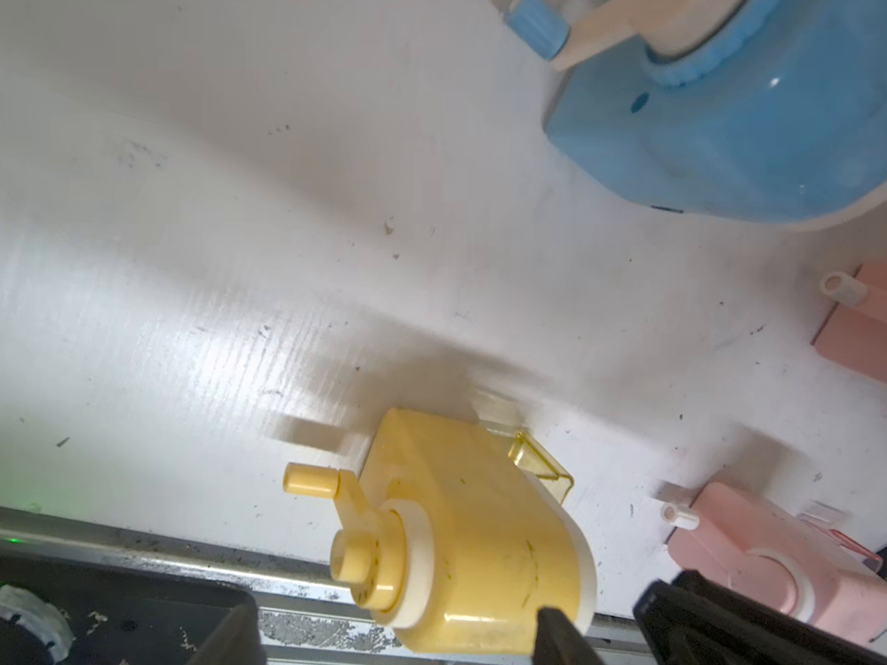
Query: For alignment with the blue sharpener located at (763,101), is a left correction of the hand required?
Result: Nope
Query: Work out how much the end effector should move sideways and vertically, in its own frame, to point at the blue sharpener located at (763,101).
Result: Right 8 cm / up 9 cm
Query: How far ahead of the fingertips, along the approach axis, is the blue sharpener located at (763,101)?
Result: Roughly 5 cm
